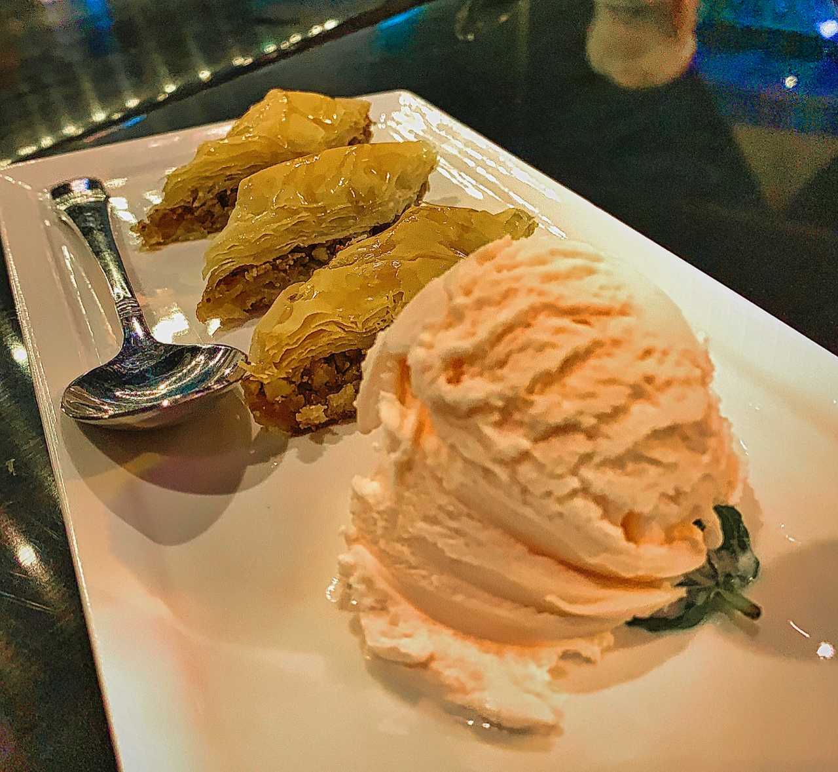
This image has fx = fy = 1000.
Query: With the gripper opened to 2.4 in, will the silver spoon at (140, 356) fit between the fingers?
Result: yes
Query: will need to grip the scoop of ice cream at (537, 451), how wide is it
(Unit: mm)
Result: 69 mm
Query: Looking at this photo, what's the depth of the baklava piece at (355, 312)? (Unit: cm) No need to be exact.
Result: 23 cm
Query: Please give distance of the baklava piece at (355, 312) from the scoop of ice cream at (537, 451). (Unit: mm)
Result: 76 mm
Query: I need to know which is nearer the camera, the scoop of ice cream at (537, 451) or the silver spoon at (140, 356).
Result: the scoop of ice cream
